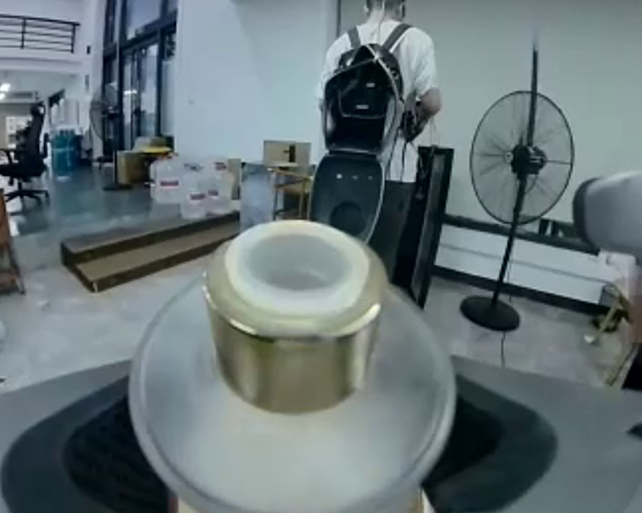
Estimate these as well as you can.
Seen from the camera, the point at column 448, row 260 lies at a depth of 2.40 m.
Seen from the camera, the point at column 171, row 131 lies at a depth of 4.01 m.
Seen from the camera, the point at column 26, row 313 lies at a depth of 1.29 m.
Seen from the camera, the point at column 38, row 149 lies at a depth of 2.22 m.
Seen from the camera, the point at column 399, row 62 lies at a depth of 1.02 m.
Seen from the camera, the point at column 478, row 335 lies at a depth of 1.75 m.
